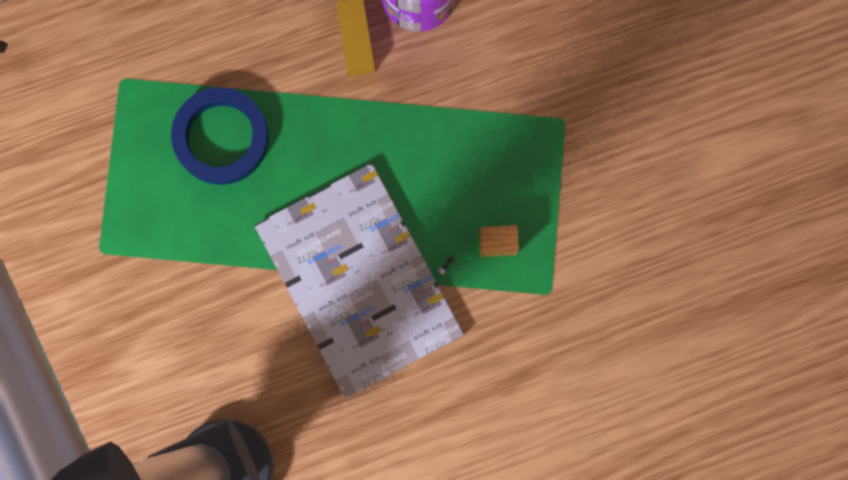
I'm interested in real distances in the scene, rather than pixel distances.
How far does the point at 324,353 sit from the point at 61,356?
11.74 inches

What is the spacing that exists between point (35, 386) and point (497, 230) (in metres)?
0.75

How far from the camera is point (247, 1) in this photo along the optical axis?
1594 mm

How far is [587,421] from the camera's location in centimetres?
153.6

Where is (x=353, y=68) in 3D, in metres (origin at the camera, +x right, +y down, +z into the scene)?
(-0.080, -0.195, 1.556)

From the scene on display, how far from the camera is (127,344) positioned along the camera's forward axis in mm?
1546

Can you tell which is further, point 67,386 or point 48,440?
point 67,386

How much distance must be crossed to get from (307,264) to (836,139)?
24.52 inches

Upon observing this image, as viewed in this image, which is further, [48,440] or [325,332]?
[325,332]

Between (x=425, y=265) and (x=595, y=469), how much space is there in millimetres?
296

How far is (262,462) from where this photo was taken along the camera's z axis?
58.87 inches

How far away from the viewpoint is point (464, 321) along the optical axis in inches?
60.98

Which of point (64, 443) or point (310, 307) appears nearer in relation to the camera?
point (64, 443)

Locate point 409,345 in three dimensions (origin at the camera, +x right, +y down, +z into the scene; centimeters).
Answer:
(-1.6, 11.8, 152.9)

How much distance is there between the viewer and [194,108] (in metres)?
1.55

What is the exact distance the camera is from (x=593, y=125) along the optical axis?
1576 millimetres

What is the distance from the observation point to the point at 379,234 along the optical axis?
154.4 cm
